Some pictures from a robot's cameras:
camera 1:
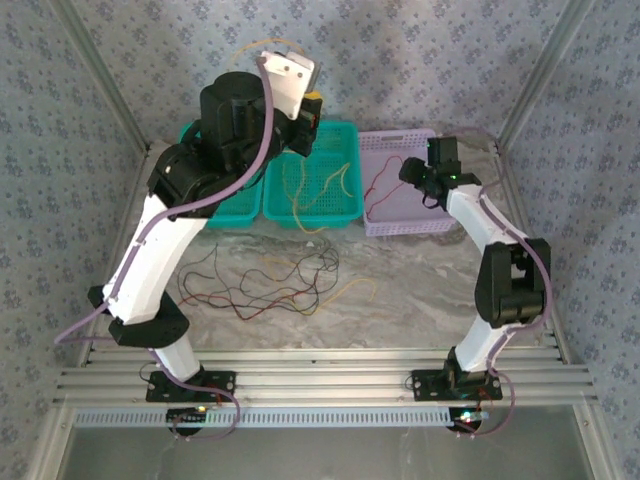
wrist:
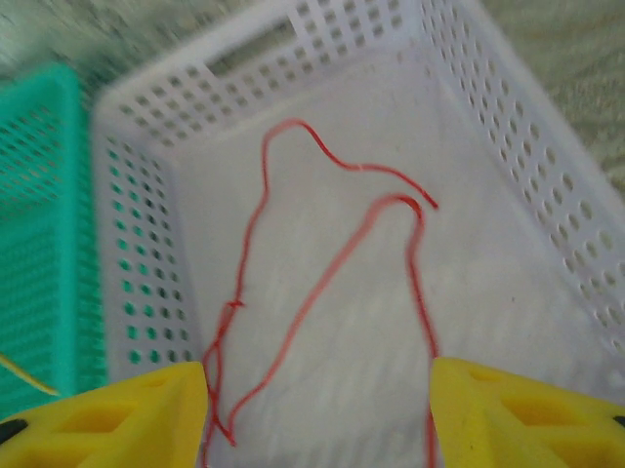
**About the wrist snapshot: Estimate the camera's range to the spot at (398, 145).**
27.2 cm

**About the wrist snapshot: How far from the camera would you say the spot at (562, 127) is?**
16.2 cm

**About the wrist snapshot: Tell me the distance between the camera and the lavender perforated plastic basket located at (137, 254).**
25.4 cm

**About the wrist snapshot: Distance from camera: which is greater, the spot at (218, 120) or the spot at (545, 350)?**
The spot at (218, 120)

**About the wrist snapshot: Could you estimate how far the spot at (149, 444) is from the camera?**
6.5 cm

